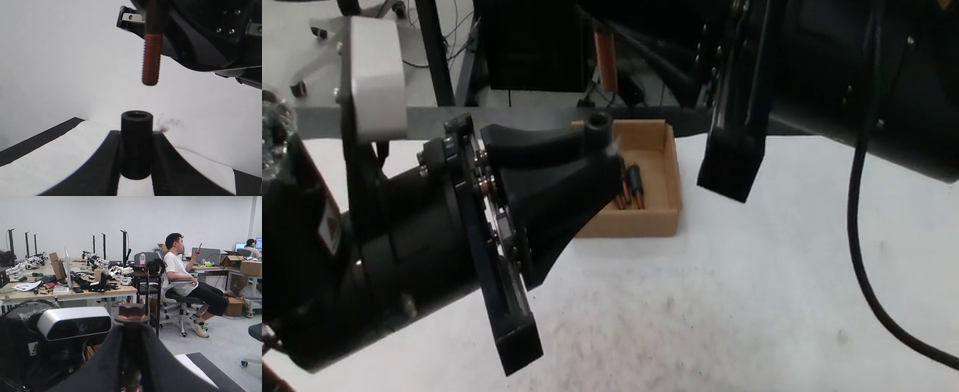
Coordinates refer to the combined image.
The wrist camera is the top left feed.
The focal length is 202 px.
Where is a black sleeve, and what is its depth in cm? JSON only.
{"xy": [137, 136], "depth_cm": 10.2}
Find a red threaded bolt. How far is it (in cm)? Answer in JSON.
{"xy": [150, 61], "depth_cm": 10.7}
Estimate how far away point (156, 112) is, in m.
0.706
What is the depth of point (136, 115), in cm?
11.1
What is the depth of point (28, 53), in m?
0.840
